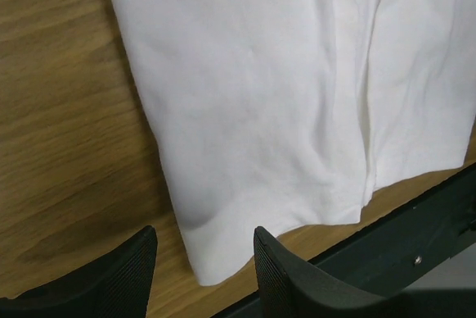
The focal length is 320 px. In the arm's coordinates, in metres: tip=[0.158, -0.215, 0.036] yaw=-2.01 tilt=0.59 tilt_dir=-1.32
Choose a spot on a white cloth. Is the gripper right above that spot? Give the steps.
White cloth: at (291, 102)
Spot straight below the gripper: (189, 216)
Offset right in the image ≈ 0.055 m
Offset up in the image ≈ 0.050 m
Image right, in the arm's axes = (cos(yaw), sin(yaw)) = (cos(-2.01), sin(-2.01)) = (-0.425, -0.905)
Image up, in the arm's axes = (-sin(yaw), cos(yaw)) = (0.905, -0.425)
Move = offset right × image right + offset up × image up = 0.055 × (-0.425, -0.905) + 0.050 × (0.905, -0.425) = (0.022, -0.071) m
New position = tip + move = (0.158, -0.215) + (0.022, -0.071) = (0.180, -0.286) m
Length of the move = √(0.022² + (-0.071)²) = 0.074 m
Lined up (within 0.02 m)? 0.074 ≥ 0.02, so no
